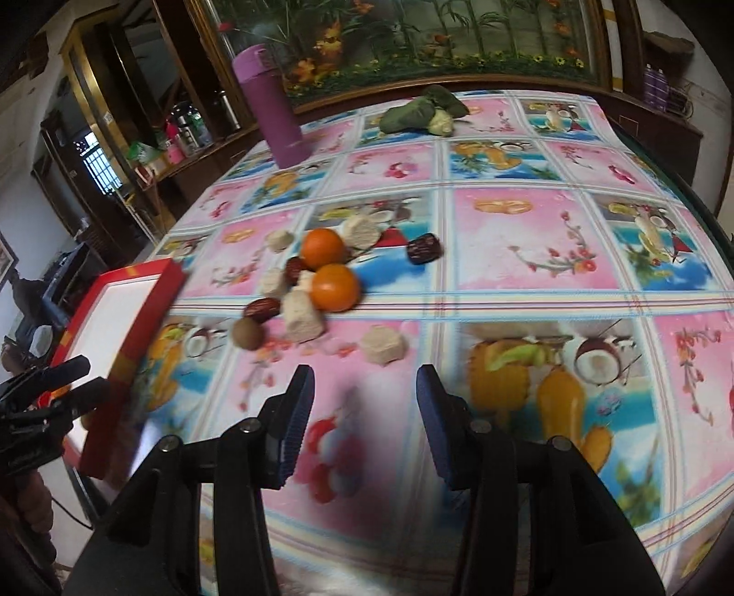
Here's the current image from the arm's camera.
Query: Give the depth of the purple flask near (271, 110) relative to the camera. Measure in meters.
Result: about 0.344 meters
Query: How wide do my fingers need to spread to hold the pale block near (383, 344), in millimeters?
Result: about 26 millimeters
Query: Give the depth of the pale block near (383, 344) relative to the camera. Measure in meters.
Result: about 0.147 meters
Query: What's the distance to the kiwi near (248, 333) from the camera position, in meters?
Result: about 0.179 meters
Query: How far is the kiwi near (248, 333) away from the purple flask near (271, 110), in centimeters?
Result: about 36.3 centimeters
